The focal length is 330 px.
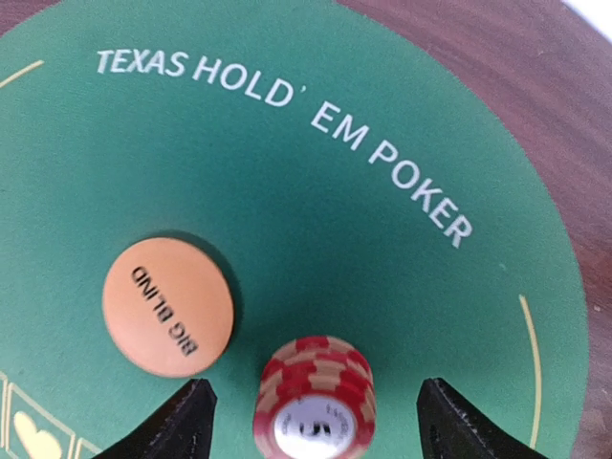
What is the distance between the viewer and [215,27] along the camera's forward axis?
109 millimetres

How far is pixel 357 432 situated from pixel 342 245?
2.50 inches

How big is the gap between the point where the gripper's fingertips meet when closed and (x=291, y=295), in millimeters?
36

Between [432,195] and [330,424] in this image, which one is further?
[432,195]

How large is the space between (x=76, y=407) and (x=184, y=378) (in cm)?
5.9

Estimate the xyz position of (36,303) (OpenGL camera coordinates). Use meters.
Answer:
(-0.115, -0.032, -0.099)

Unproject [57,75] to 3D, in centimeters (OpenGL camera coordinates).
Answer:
(-11.3, 6.8, -10.3)

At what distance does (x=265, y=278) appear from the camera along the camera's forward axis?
107mm

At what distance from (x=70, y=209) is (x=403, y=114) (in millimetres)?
133

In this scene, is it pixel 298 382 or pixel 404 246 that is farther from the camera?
pixel 404 246

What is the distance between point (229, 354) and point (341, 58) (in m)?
0.115

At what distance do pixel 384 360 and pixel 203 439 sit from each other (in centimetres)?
6.9

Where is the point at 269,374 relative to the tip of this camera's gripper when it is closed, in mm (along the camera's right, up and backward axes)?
(-15, 6, -6)

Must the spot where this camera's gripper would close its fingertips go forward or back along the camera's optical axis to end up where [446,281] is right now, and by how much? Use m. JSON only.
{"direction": "forward", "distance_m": 0.020}

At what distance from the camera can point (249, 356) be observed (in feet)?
0.346

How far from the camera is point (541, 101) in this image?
4.70 inches

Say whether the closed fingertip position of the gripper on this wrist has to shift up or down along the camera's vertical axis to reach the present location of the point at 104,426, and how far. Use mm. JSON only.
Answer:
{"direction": "down", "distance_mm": 29}

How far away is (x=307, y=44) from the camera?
11.1 centimetres

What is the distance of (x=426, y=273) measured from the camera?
11.1 centimetres

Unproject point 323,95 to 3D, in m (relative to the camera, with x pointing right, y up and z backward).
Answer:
(0.005, 0.047, -0.110)

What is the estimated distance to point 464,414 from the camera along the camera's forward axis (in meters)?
0.067

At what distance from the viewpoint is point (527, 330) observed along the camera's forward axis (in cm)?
11.5

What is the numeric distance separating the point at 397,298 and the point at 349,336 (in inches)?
0.84

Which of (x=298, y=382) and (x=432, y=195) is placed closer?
(x=298, y=382)

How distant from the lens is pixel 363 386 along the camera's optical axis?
3.69 inches
